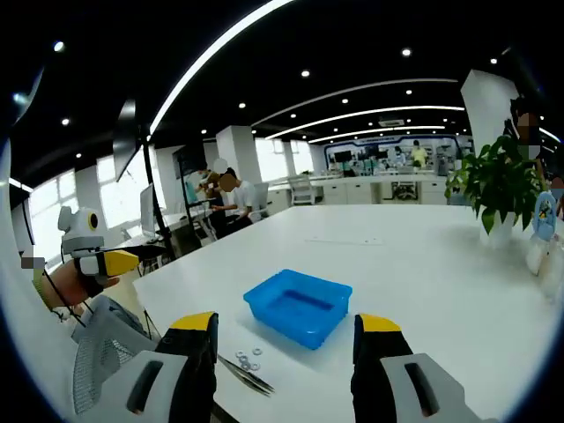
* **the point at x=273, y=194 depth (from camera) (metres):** 3.5
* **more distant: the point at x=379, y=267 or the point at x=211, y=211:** point at x=211, y=211
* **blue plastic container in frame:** Yes.
